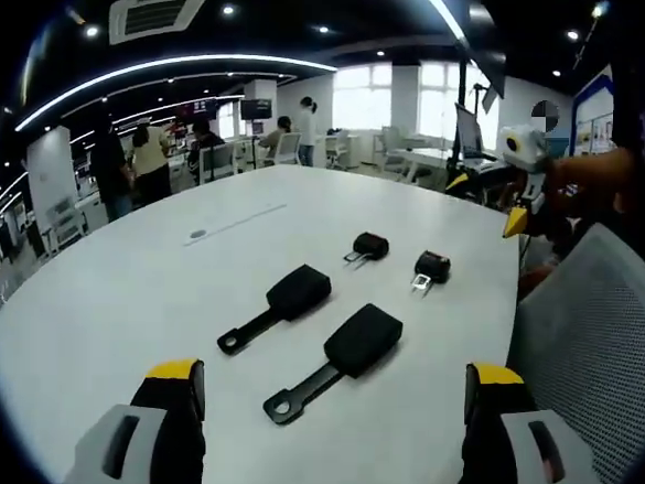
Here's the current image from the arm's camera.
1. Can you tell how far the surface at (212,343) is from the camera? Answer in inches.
~9.3 in
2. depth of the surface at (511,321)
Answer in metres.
~0.236 m
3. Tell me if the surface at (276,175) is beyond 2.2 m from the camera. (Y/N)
N
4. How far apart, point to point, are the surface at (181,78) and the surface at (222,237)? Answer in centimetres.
~590.9 cm
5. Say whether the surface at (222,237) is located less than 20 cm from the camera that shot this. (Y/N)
N
